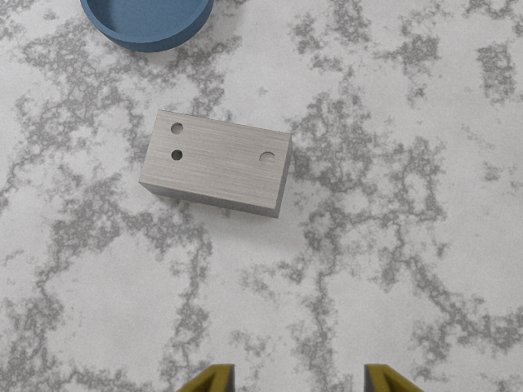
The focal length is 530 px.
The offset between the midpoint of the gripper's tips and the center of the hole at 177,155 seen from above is 0.157 metres.
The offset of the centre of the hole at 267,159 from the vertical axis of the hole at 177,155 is 0.064 metres.
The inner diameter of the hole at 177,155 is 0.008 metres.
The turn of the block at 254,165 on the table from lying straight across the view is 12°.
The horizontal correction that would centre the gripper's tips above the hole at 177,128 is 0.174 metres.
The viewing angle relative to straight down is 14°.
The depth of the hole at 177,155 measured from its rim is 0.011 metres.
